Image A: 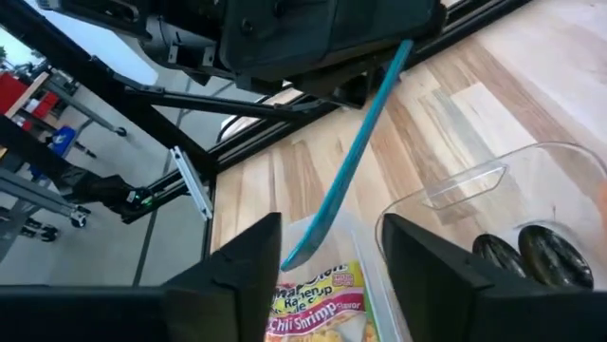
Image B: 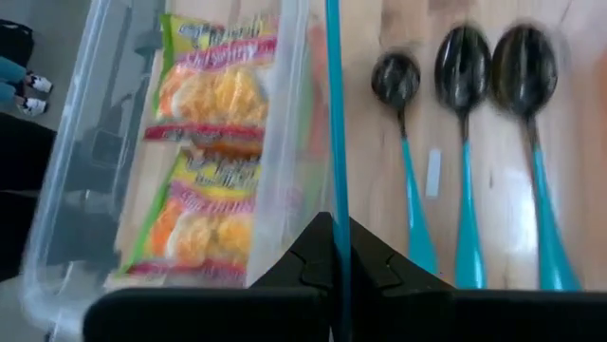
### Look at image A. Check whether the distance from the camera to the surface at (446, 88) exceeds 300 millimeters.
yes

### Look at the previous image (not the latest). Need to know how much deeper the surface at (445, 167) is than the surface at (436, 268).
320 millimeters farther.

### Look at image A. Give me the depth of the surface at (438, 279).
69 millimeters from the camera.

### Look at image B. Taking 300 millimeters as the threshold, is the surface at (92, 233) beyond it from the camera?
no

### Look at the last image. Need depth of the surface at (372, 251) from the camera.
Looks like 74 millimeters.

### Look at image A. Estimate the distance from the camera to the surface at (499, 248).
Roughly 283 millimeters from the viewpoint.

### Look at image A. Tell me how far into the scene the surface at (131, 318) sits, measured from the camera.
35 millimeters.

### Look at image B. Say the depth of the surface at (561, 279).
About 203 millimeters from the camera.

